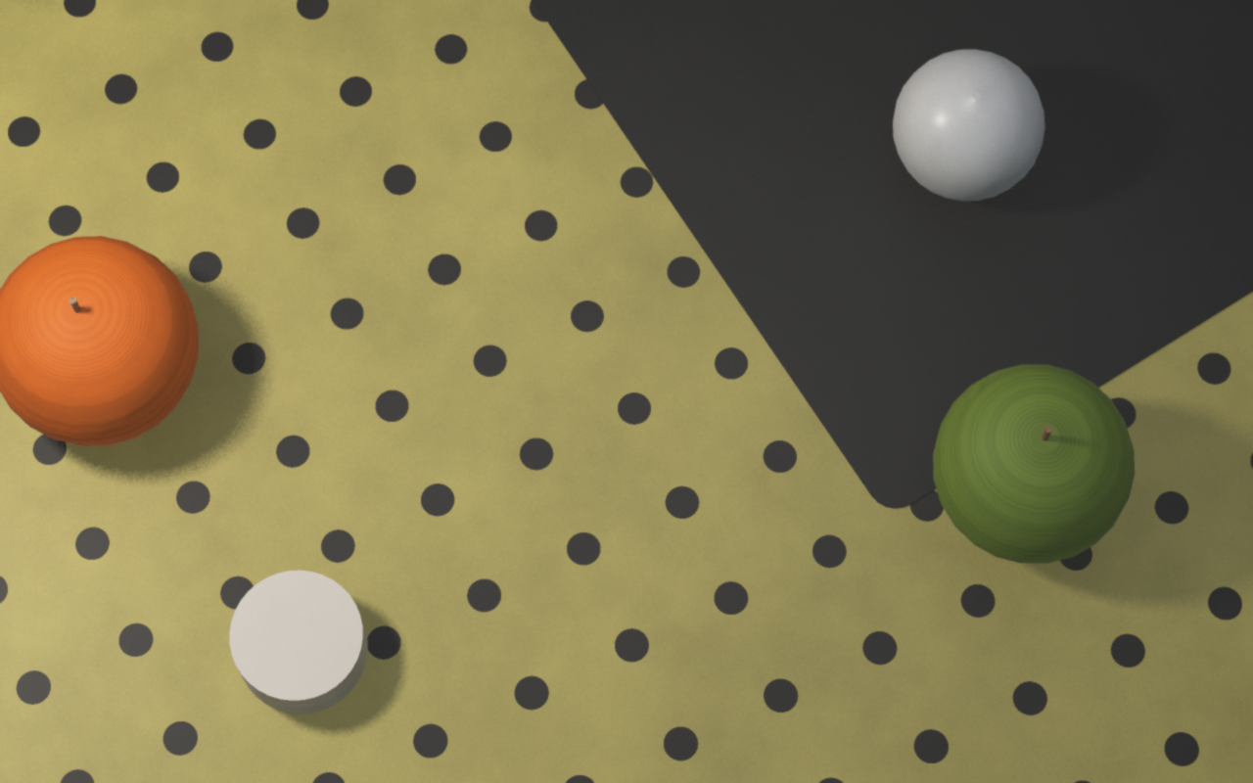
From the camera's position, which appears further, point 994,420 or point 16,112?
point 16,112

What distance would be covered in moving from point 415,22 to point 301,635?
0.254m

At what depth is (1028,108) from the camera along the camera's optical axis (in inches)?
46.88

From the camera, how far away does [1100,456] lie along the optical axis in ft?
3.731

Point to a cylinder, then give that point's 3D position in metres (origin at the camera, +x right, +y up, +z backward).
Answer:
(299, 641), at (-0.117, -0.090, -1.157)

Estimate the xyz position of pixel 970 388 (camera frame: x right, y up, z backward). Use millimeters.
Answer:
(124, 1, -1163)

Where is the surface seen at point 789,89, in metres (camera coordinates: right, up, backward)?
(0.063, 0.117, -1.246)

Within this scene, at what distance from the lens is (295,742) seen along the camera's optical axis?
116.9 cm

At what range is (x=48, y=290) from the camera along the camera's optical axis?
1148 mm

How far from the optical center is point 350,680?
1.164m

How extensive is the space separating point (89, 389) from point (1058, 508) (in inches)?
13.59

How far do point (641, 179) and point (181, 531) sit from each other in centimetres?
22.0

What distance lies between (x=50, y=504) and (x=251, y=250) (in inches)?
4.84

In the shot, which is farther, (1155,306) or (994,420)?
(1155,306)

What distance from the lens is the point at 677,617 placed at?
1183 millimetres

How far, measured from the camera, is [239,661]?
1155mm

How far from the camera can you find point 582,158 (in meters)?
1.238
